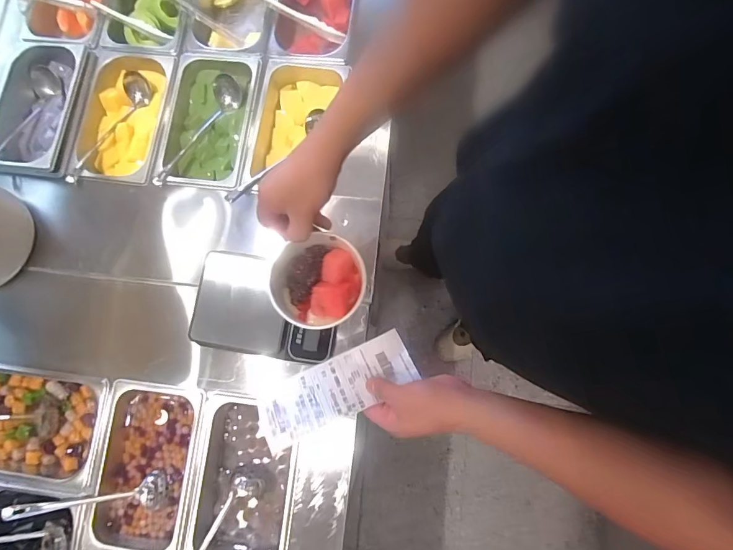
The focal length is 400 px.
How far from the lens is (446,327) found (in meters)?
1.425

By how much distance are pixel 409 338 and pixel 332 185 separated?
1.052 metres

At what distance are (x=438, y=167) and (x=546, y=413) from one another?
4.001 feet

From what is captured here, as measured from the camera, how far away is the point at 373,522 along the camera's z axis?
1295mm

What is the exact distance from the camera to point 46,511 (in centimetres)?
58.8

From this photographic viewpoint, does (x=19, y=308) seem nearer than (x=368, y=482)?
Yes

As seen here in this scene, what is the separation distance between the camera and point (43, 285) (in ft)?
2.228

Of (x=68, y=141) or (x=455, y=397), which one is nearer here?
(x=455, y=397)

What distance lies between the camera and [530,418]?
0.399m

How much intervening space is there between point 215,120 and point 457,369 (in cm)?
105.0

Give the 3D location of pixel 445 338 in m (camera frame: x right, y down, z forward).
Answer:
(0.279, 0.220, 1.414)

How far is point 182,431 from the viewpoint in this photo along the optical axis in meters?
0.664

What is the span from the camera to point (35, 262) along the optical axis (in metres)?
0.686

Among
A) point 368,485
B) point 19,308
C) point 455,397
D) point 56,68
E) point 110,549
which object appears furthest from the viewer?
point 368,485

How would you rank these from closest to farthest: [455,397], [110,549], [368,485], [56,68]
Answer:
[455,397] → [110,549] → [56,68] → [368,485]

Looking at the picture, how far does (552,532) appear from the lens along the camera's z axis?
3.999 feet

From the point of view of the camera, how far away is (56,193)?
0.708 m

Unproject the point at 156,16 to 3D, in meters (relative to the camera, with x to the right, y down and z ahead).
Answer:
(-0.418, -0.515, 0.804)

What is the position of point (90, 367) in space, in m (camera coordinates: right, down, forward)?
(-0.452, 0.151, 0.663)

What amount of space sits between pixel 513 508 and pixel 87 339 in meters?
1.261

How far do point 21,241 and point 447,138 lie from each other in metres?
1.232

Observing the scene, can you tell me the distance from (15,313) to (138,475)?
1.103ft

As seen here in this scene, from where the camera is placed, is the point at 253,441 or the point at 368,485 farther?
the point at 368,485
